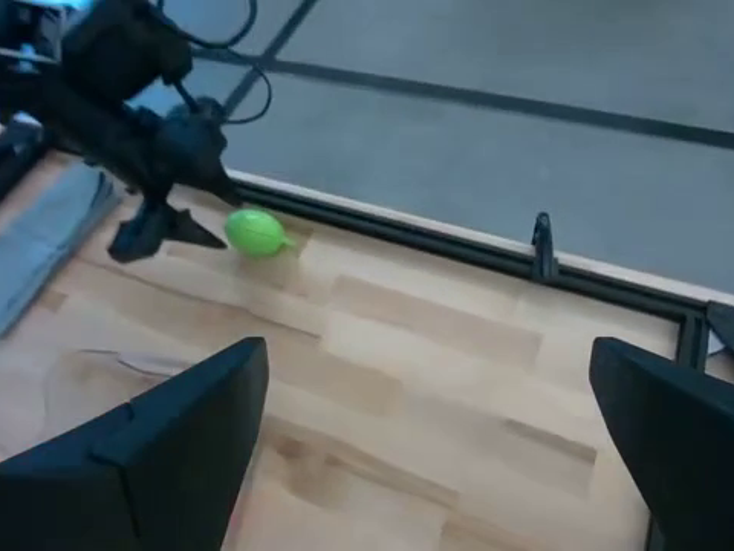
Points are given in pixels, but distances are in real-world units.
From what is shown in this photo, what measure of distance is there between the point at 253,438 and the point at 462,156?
1.678 meters

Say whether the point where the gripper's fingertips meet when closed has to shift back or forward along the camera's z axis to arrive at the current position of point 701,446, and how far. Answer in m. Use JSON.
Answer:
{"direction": "back", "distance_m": 0.035}

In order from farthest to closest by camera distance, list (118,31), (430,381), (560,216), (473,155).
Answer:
(473,155) → (560,216) → (430,381) → (118,31)

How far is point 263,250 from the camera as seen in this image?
56.0 cm

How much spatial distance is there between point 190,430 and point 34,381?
1.952 feet

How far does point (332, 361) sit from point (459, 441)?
14.6 centimetres

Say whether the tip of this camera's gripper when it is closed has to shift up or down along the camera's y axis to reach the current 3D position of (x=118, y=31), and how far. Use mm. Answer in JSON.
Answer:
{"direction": "up", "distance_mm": 196}

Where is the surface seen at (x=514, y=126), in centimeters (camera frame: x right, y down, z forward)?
(51.6, -52.1, 171.1)

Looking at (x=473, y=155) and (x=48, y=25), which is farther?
(x=473, y=155)

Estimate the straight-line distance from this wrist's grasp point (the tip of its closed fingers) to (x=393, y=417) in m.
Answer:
0.374

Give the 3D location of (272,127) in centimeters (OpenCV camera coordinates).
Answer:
(-35.6, -56.3, 192.5)

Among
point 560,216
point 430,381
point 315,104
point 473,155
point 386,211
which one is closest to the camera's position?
point 430,381

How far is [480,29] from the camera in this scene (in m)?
2.004

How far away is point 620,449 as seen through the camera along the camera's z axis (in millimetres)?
96

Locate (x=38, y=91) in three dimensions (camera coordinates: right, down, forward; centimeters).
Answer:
(-24.7, -13.9, 38.8)

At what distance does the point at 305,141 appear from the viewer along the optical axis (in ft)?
6.081

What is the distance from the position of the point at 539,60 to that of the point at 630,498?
1.832m

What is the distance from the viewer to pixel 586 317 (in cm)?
47.4

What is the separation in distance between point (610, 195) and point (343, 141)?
93.0 cm

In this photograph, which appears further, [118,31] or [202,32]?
[202,32]

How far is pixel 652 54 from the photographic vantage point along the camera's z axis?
1.776 meters

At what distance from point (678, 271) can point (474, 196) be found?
2.056ft

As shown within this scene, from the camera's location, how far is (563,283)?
48.2cm

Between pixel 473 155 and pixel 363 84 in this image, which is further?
pixel 363 84

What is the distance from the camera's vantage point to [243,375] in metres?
0.091

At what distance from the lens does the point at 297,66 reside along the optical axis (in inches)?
82.30

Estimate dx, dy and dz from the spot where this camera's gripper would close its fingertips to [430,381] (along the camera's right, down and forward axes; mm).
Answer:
(44, 83, 366)
